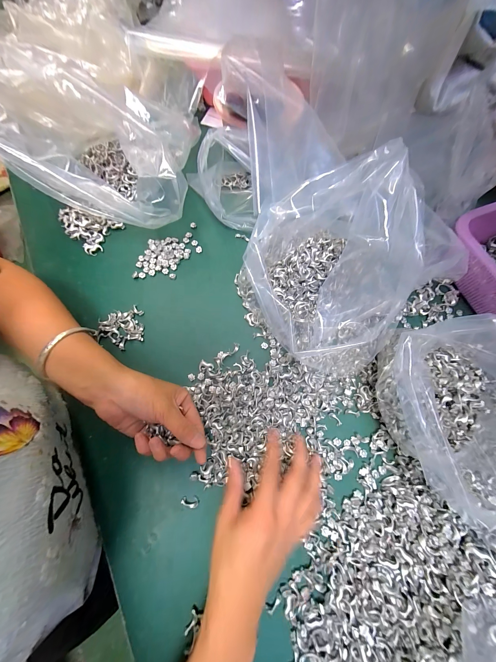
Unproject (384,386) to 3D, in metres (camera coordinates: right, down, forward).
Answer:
(0.159, 0.064, 0.274)

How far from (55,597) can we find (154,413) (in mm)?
137

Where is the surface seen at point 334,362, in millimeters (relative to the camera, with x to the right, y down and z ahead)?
(120, 43, 324)

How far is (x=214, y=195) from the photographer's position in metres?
0.37

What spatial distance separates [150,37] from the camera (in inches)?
15.46

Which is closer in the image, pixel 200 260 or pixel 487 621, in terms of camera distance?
pixel 487 621

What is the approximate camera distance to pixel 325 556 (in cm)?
25.1

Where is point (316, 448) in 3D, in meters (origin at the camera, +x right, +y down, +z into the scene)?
(0.084, 0.146, 0.291)

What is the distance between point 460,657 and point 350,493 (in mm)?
137

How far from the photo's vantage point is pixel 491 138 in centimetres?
30.9

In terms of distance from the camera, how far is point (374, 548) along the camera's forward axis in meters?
0.25

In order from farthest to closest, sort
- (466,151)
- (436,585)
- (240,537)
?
1. (466,151)
2. (436,585)
3. (240,537)

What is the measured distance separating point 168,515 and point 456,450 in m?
0.33

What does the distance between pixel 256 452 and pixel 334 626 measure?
0.17 metres

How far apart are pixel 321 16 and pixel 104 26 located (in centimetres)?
38.8

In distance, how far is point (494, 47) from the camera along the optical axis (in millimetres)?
385

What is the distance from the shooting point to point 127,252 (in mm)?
374

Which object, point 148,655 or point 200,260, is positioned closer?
point 148,655

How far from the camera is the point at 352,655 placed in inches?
8.90

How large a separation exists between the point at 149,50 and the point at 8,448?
617mm

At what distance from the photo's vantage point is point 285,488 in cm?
23.2

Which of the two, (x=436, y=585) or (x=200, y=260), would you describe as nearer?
(x=436, y=585)

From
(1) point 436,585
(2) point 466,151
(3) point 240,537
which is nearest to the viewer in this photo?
(3) point 240,537
